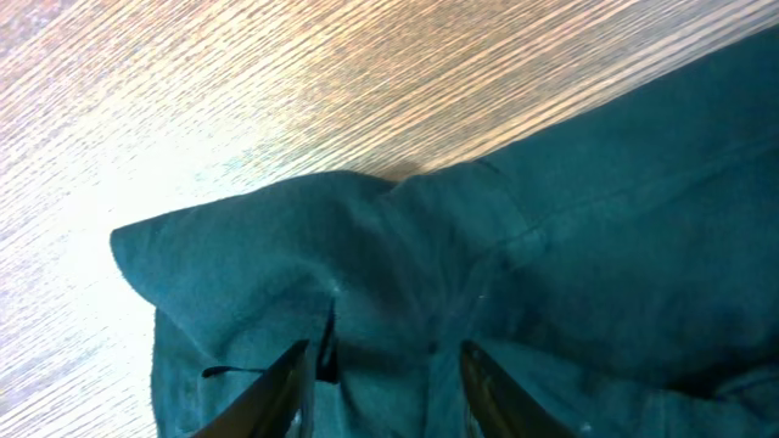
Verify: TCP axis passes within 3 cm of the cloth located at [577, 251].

Nope.

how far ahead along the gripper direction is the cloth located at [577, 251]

1.4 in.

